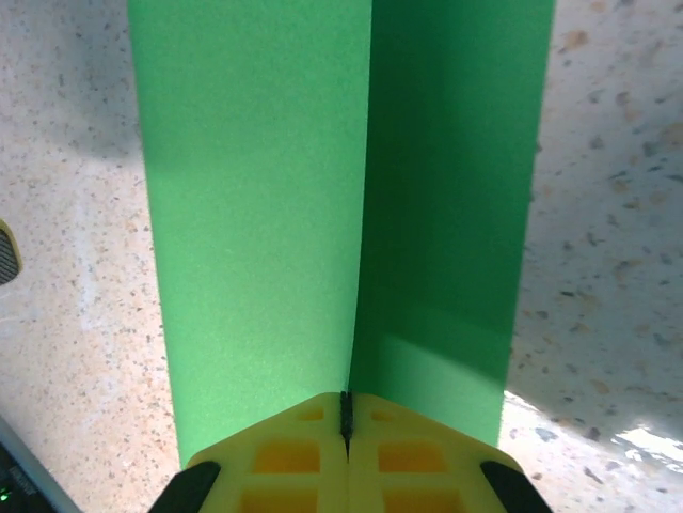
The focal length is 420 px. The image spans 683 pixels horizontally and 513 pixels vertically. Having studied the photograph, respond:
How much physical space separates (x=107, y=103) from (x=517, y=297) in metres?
0.174

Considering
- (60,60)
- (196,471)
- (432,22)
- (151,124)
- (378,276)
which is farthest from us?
(60,60)

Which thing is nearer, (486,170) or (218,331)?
(486,170)

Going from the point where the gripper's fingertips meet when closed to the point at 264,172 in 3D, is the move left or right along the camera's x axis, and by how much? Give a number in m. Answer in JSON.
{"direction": "left", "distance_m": 0.025}

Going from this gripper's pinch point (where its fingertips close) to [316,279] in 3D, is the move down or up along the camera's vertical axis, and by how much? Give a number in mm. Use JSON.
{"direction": "up", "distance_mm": 29}

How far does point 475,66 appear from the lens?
87 mm

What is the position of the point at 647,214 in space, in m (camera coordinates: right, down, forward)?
(0.056, -0.009, 0.076)

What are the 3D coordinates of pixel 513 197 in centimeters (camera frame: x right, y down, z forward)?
(3.6, -1.4, 8.9)

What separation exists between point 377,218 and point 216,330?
8.4 centimetres

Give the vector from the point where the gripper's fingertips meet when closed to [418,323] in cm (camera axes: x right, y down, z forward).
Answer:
(1.8, -1.9, 1.3)

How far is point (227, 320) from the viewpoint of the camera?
15.1 centimetres

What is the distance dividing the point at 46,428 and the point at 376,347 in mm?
327

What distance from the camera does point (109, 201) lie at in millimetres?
188

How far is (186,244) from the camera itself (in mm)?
156

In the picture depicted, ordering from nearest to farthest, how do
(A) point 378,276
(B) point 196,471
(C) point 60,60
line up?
(B) point 196,471
(A) point 378,276
(C) point 60,60

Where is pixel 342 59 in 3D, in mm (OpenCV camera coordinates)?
(0, -50, 104)

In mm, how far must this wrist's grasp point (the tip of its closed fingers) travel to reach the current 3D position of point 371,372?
25

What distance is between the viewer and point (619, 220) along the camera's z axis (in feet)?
0.259

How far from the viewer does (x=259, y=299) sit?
0.139 metres

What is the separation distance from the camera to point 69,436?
0.289 metres

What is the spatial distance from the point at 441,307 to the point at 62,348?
0.853ft

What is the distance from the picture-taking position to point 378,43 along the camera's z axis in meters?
0.097

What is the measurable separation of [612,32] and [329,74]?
0.203ft

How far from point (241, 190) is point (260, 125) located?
0.071 ft

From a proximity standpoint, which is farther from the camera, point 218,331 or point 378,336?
point 218,331

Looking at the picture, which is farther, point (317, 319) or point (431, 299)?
point (317, 319)

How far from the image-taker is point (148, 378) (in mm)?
202
